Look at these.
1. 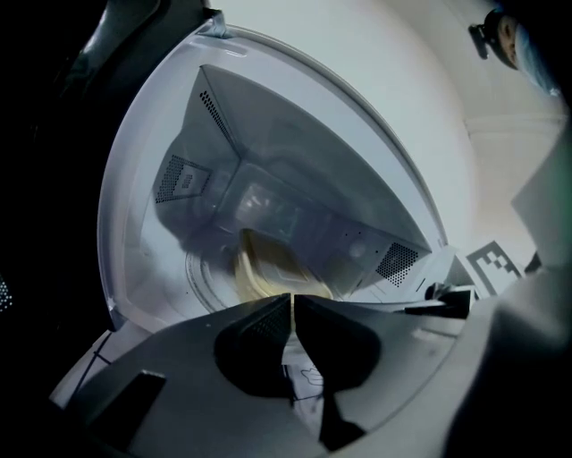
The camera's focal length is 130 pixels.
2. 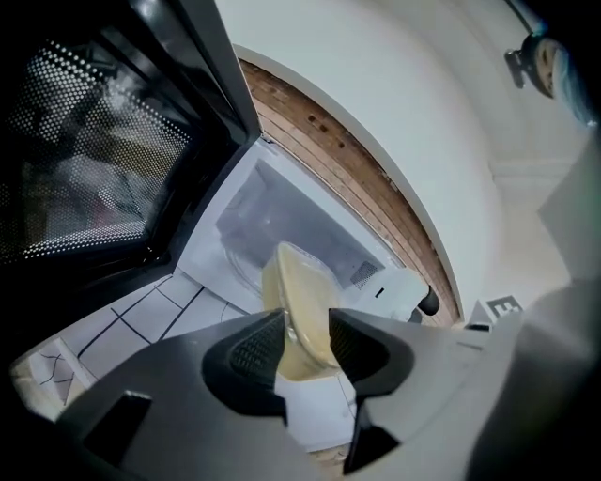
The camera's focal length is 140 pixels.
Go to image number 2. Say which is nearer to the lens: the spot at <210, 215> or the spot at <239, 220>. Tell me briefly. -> The spot at <210, 215>, it seems.
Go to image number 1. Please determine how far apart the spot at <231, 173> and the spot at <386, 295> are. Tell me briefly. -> Estimated: 0.363 meters.
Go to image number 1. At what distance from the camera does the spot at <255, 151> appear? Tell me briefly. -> 0.189 meters from the camera.
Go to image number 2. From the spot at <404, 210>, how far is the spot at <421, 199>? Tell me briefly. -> Around 0.154 meters.
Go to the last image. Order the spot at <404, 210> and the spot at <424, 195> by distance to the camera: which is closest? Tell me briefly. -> The spot at <424, 195> is nearer.
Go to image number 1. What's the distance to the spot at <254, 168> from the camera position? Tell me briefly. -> Its depth is about 0.301 meters.
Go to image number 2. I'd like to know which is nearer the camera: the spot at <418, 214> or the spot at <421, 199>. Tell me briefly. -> The spot at <421, 199> is nearer the lens.
